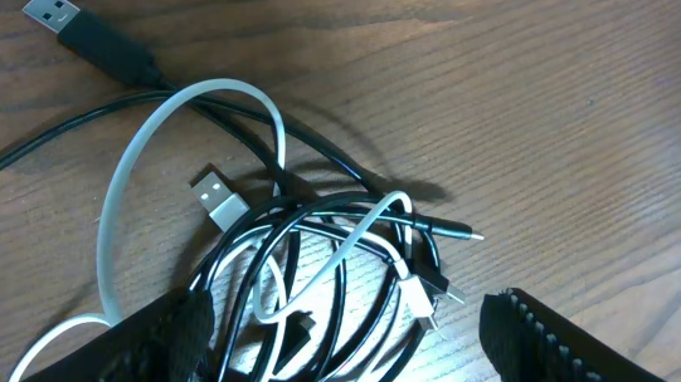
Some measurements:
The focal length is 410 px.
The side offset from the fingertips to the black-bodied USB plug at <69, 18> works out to 9.6 cm to the left.
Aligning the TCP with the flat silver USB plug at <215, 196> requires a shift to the left.
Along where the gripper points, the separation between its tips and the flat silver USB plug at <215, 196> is 7.1 cm.
